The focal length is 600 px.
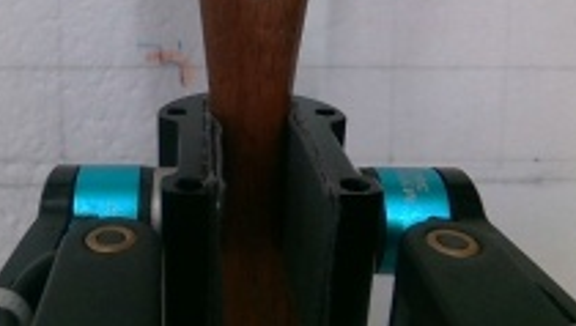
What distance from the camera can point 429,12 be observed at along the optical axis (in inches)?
5.15

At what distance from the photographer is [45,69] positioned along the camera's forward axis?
0.120m

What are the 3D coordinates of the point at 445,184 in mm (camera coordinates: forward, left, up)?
(79, -19, -3)

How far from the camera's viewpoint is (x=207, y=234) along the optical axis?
7.3 centimetres

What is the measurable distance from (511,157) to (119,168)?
95 mm

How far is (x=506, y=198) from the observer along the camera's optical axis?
14.2cm

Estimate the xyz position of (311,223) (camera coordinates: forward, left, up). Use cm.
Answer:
(7.9, -0.3, -0.8)

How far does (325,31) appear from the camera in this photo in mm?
128

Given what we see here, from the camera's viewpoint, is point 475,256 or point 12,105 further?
point 12,105

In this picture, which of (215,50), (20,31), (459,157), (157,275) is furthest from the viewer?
(459,157)

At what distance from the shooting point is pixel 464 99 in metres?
0.136

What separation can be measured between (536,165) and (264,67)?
0.082 metres

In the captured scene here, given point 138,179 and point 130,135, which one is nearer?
point 138,179

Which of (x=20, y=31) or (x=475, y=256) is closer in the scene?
(x=475, y=256)

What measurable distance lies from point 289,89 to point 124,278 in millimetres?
39

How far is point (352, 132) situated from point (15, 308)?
87mm

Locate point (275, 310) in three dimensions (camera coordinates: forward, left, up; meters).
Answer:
(0.095, 0.002, -0.023)

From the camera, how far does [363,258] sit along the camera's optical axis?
7.6 centimetres

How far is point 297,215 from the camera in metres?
0.086

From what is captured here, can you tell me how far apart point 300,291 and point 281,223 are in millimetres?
12

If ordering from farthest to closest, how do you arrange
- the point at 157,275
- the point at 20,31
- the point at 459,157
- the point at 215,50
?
the point at 459,157 > the point at 20,31 > the point at 215,50 > the point at 157,275

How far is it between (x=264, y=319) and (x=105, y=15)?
0.070 m

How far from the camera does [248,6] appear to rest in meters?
0.080
